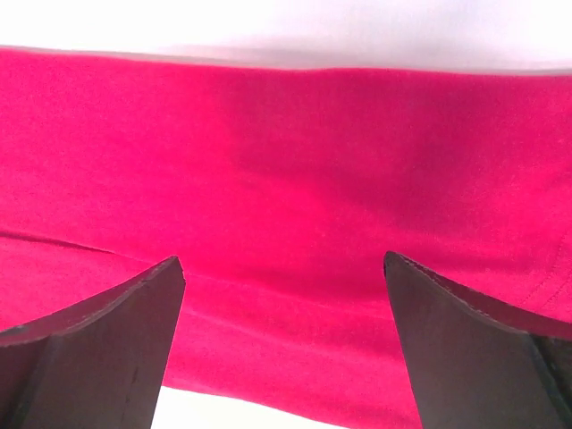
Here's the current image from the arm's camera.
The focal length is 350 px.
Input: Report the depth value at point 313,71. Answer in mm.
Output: Point 313,71 sits about 148 mm away.
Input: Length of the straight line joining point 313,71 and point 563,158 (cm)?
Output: approx 10.9 cm
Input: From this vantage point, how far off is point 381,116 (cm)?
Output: Approximately 14.9 cm.
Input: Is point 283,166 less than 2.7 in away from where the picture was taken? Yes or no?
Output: No.
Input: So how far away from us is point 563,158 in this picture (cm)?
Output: Approximately 13.8 cm.
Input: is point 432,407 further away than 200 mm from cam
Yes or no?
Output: No.
